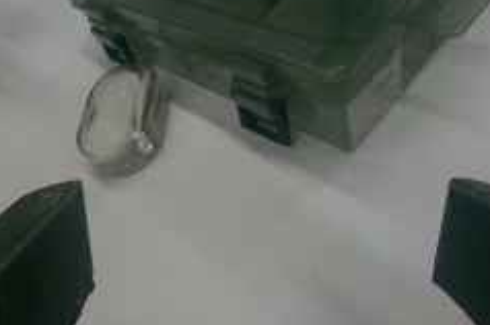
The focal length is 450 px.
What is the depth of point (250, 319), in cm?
16.5
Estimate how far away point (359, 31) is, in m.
0.157
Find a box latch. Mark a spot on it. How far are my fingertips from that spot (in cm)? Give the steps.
Where the fingertips would meet: at (267, 239), depth ≈ 11.2 cm
Box latch: at (256, 91), depth ≈ 18.0 cm
Forward = object depth − fingertip depth = 18.0 − 11.2 = 6.8 cm
Right of the fingertips ≈ 0.1 cm
Down from the fingertips ≈ -5.6 cm
Straight-line distance = √(forward² + right² + down²) = √(6.8² + 0.1² + (-5.6)²) = 8.8 cm
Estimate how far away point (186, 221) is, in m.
0.198
